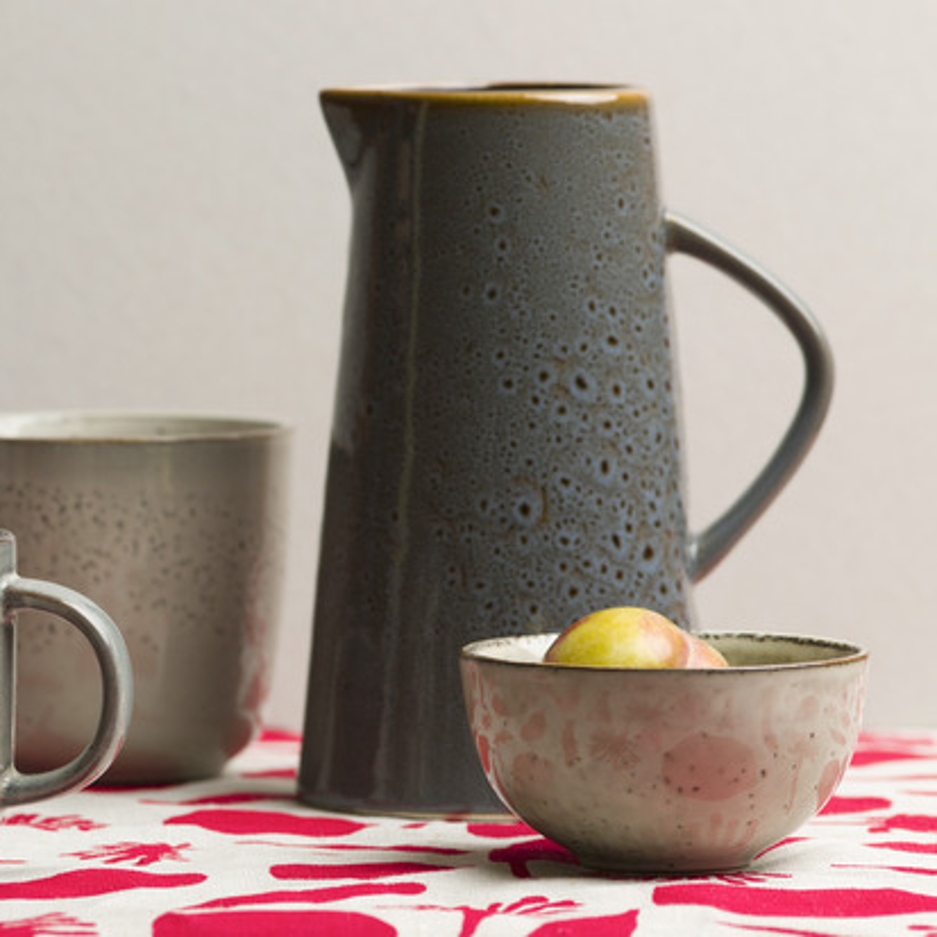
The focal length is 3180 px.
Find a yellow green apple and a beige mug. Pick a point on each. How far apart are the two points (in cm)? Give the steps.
Yellow green apple: at (631, 643), depth ≈ 83.7 cm
Beige mug: at (130, 556), depth ≈ 98.5 cm
Gap in the image plane ≈ 13.0 cm
Depth gap = 98.5 - 83.7 = 14.8 cm
Straight-line distance = √(gap in the image plane² + depth gap²) = √(13.0² + 14.8²) = 19.7 cm
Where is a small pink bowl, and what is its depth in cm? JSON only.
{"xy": [668, 747], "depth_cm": 81.7}
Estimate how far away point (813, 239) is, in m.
1.161
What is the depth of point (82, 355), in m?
1.174
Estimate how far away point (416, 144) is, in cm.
92.9
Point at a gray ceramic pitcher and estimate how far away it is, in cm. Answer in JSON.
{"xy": [502, 418], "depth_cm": 92.4}
